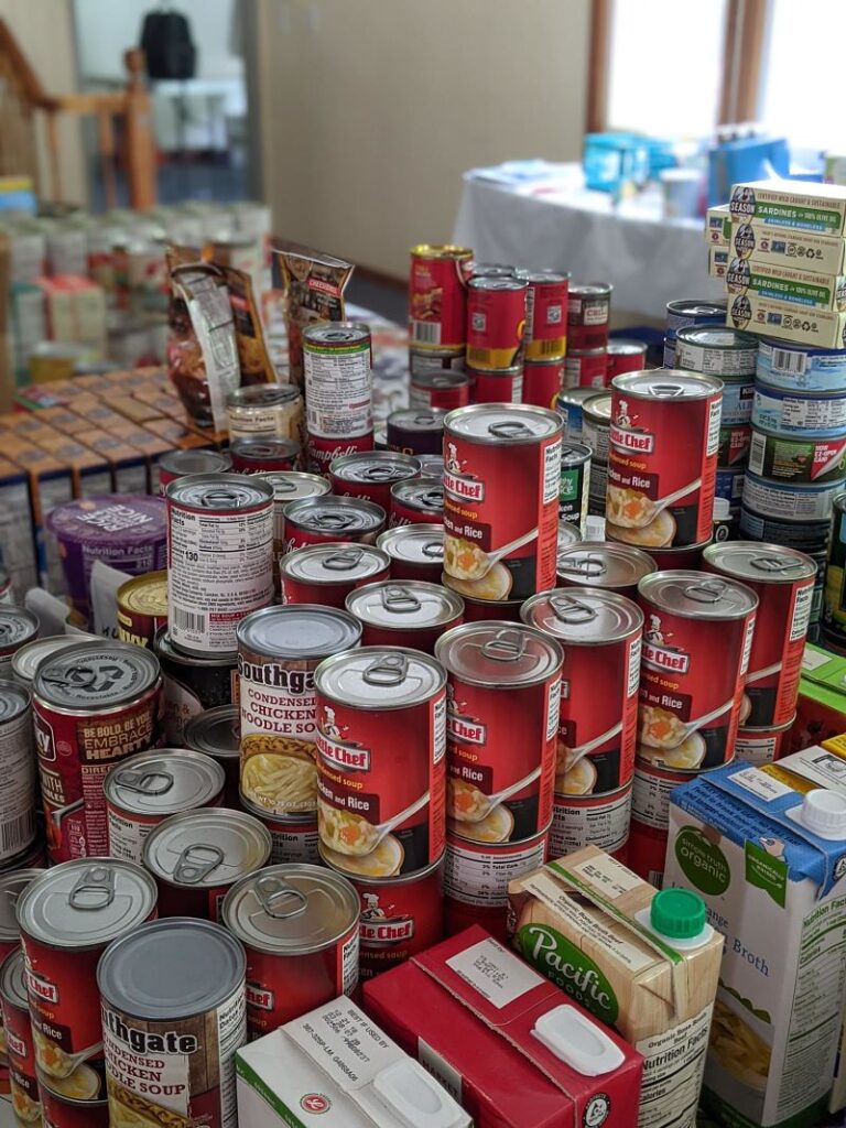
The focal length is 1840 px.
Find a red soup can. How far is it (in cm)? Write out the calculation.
Location: (73, 961)
Edges: (58, 1087), (93, 857)
Span in the image = √((93 − 58)² + (1087 − 857)²) = 233 px
Actual span ≈ 10.8 cm
Distance = focal length × actual span / span in the image = 1840 × 10.8 / 233 = 85.3 cm
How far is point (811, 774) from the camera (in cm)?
92.9
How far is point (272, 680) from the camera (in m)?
0.906
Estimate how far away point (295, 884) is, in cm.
87.8
